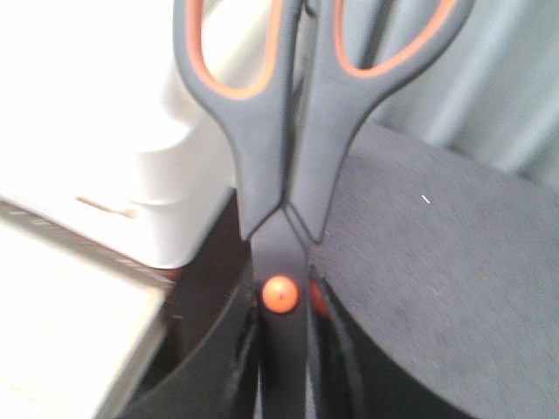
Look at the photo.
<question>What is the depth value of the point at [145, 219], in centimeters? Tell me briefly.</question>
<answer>The range from the camera to the point at [145, 219] is 22.4 cm.</answer>
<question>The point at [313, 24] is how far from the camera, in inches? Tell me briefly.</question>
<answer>The camera sees the point at [313, 24] at a depth of 3.9 in.</answer>
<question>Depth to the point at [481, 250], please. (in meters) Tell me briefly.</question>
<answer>The point at [481, 250] is at a depth of 0.565 m.</answer>
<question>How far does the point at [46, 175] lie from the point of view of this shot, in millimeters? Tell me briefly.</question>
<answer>From the viewpoint of this photo, the point at [46, 175] is 230 mm away.</answer>
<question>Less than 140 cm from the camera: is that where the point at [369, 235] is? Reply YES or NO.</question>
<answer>YES</answer>
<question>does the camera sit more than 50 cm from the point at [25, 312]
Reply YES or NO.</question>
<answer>NO</answer>
